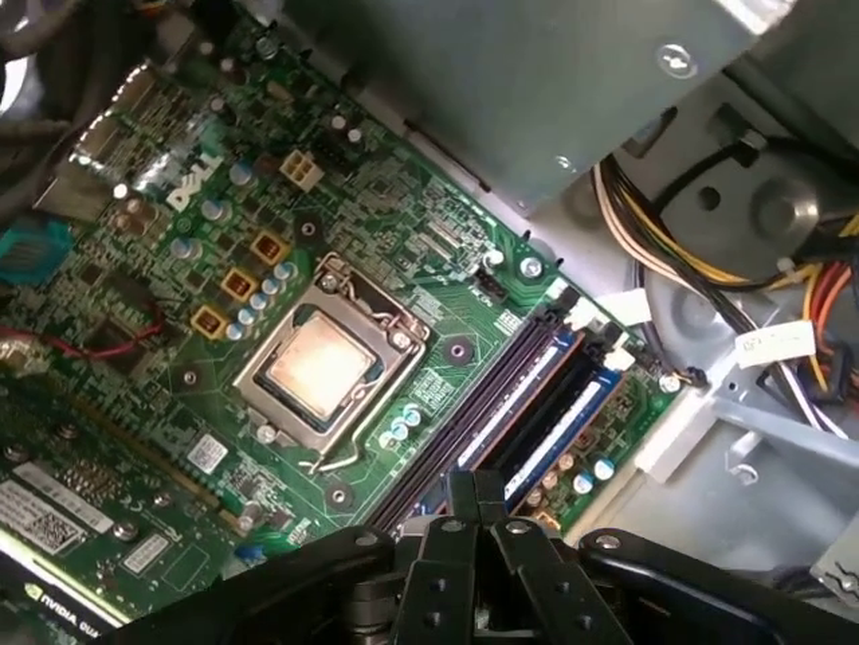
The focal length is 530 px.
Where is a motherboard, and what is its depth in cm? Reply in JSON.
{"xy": [285, 329], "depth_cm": 20.4}
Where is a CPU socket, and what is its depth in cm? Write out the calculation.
Pixel: (346, 346)
Opposite edges: (281, 430), (385, 292)
Size in pixels = √((385 − 281)² + (430 − 292)²) = 173 px
Physical size ≈ 6.7 cm
Depth = focal length × physical size / size in pixels = 530 × 6.7 / 173 = 20.5 cm
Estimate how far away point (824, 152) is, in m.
0.21
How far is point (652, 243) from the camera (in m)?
0.21
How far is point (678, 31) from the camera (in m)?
0.07
